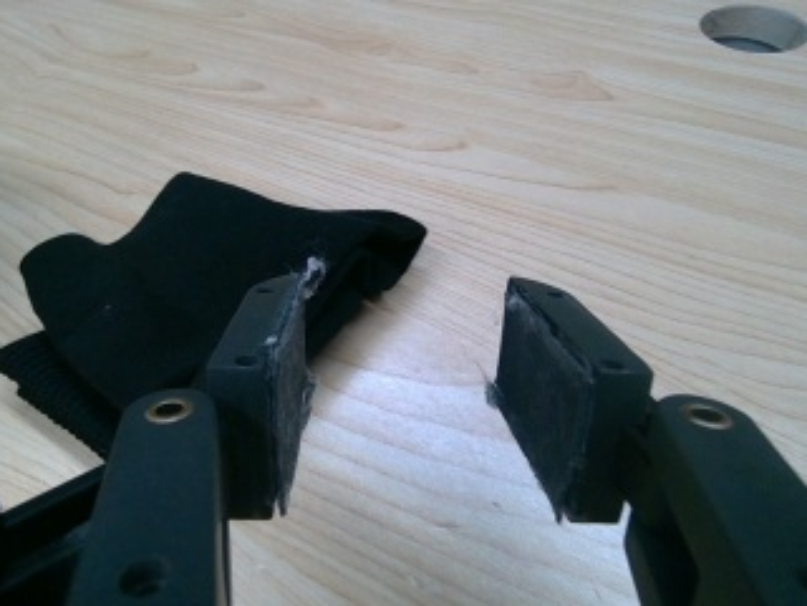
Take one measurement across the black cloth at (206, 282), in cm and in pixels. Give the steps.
Real span ≈ 12.5 cm
Edge pixels: (11, 376), (362, 209)
Span in the image = √((362 − 11)² + (376 − 209)²) = 389 px
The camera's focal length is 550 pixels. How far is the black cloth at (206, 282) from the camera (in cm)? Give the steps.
Depth = focal length × real span / span in the image = 550 × 12.5 / 389 = 17.7 cm
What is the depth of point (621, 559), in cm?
13.8
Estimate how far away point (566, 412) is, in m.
0.075
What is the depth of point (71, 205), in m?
0.247
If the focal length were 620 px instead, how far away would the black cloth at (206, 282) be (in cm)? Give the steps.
Depth = focal length × real span / span in the image = 620 × 12.5 / 389 = 19.9 cm
